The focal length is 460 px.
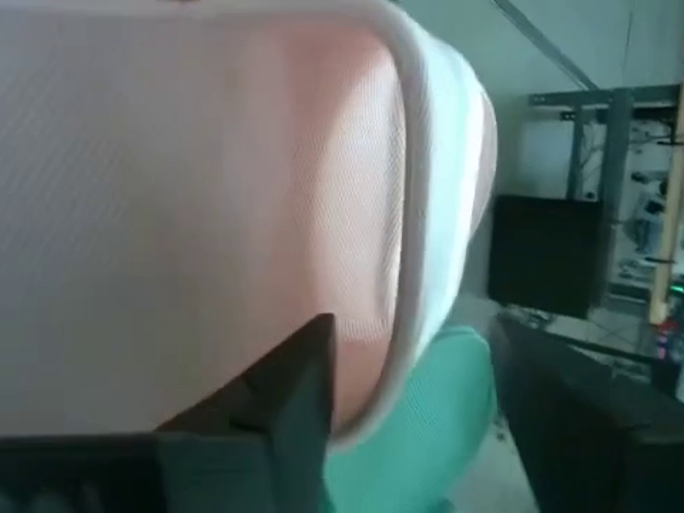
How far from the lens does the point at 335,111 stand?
0.328ft

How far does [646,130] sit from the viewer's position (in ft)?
8.199

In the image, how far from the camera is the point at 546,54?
267.5 centimetres

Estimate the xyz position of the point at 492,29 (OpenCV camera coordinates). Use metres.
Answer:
(0.735, -1.109, 2.187)

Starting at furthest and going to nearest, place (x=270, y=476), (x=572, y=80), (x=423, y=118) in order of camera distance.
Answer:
(x=572, y=80)
(x=423, y=118)
(x=270, y=476)

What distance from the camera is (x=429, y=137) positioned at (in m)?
0.083

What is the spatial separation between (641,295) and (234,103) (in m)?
2.944

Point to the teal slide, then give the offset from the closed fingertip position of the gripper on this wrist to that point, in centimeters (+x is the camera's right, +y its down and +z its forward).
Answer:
(412, 426), offset (0.8, 4.9, 7.3)

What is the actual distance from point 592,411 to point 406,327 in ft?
0.126

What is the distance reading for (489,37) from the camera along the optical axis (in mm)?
2176

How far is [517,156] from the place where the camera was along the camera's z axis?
2.564 m

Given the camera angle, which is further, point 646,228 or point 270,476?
point 646,228

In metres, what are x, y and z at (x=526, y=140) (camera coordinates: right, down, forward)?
(1.080, -0.679, 2.616)

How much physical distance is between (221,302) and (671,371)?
9.802 feet

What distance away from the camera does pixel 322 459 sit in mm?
89

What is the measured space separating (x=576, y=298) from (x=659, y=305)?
47.4 cm

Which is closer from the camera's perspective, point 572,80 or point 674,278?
point 674,278

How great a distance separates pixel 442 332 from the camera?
7.38 inches
